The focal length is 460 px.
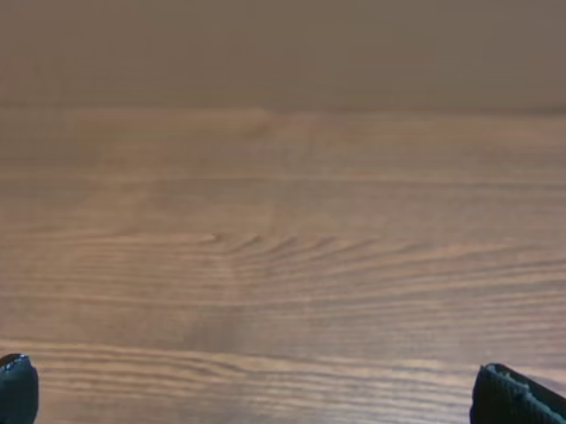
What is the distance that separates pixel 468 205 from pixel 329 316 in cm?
19.1

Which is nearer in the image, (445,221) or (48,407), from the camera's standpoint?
(48,407)

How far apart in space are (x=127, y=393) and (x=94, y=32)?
0.437 m

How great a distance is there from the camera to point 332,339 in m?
0.310

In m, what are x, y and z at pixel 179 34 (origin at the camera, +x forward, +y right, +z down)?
(0.533, -0.123, -0.209)

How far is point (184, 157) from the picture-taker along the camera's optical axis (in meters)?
0.500

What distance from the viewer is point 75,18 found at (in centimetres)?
52.5

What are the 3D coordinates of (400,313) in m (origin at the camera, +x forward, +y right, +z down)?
(0.329, 0.084, 0.073)

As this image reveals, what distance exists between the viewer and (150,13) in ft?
1.700

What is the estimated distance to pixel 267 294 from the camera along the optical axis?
0.342 metres

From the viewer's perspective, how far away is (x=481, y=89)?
571 millimetres

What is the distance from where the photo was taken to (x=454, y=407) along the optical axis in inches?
10.74

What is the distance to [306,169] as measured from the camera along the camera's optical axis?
481mm

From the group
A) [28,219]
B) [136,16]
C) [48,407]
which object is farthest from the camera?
[136,16]

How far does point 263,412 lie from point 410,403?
88mm

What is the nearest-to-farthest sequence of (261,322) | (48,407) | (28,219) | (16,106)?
1. (48,407)
2. (261,322)
3. (28,219)
4. (16,106)

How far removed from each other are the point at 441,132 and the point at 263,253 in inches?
11.37

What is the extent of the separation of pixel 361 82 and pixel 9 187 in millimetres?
417

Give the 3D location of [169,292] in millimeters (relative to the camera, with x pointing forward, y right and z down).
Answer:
(342, -87, 61)

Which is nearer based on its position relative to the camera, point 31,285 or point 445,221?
point 31,285

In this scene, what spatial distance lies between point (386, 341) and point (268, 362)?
0.267 ft

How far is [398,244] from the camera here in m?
0.387
